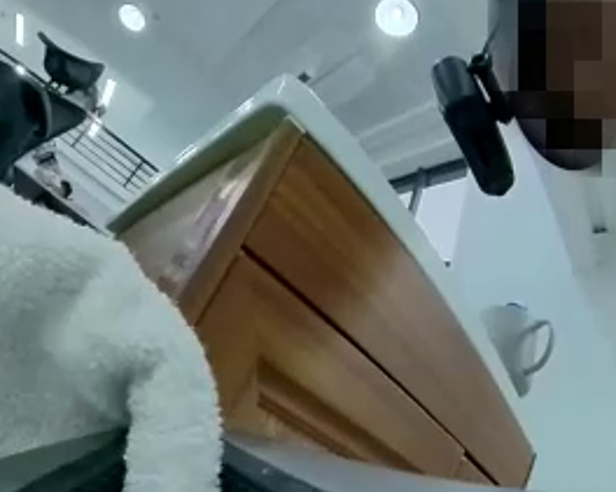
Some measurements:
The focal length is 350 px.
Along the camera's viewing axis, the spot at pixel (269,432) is sixteen centimetres out.
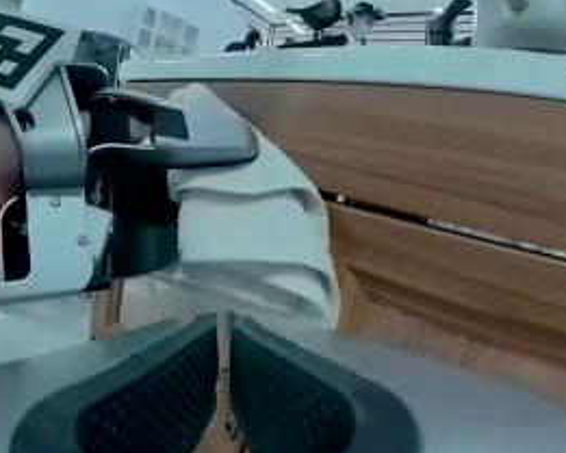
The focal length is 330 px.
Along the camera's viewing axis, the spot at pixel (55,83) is twelve centimetres out.
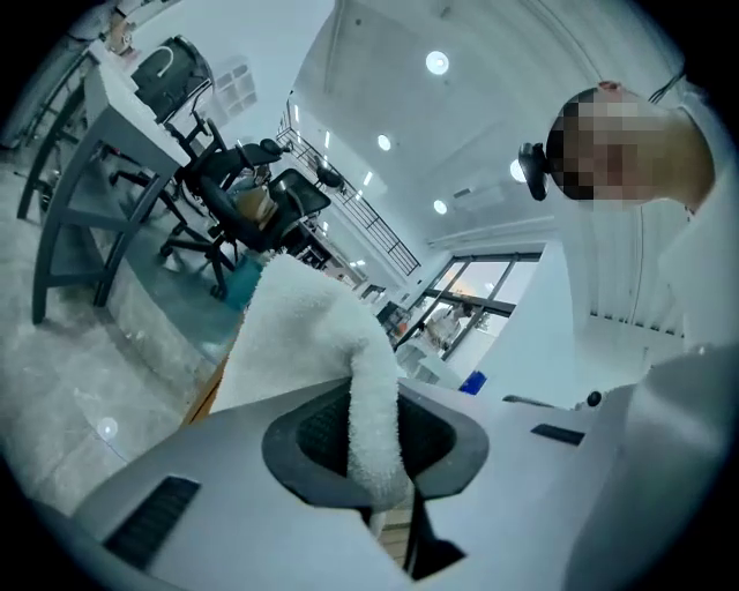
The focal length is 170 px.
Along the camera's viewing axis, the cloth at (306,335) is ten centimetres out.
